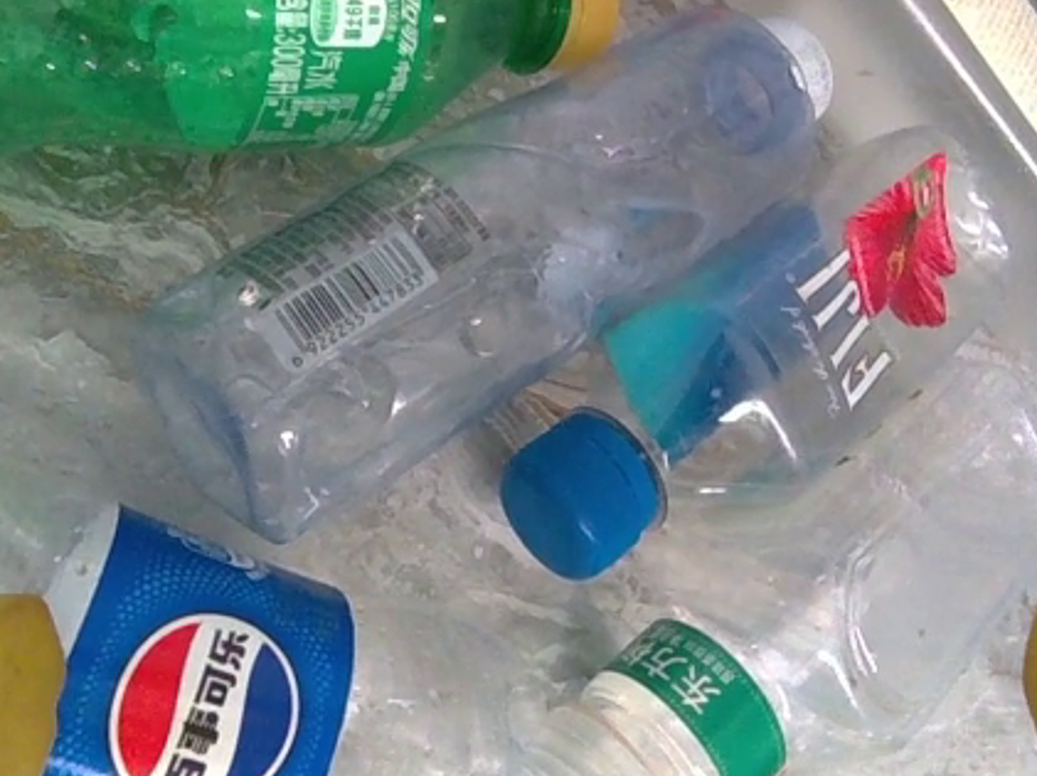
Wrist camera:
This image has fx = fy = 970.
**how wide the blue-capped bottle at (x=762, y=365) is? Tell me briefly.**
Looks like 2.1 in.

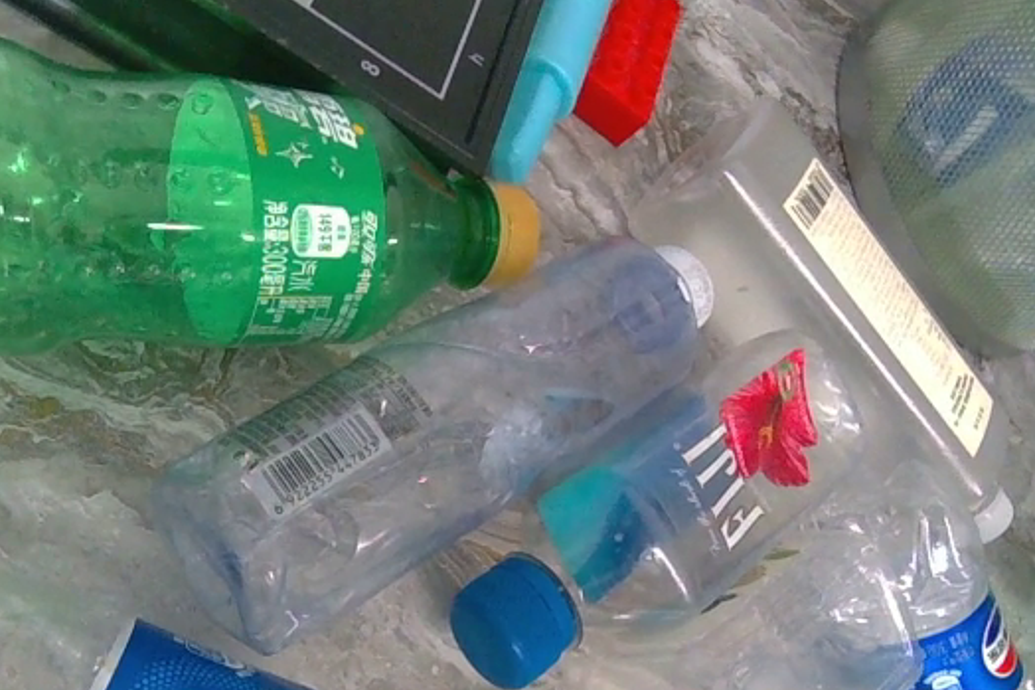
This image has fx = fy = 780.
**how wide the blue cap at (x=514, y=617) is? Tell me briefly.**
Looks like 1.2 in.

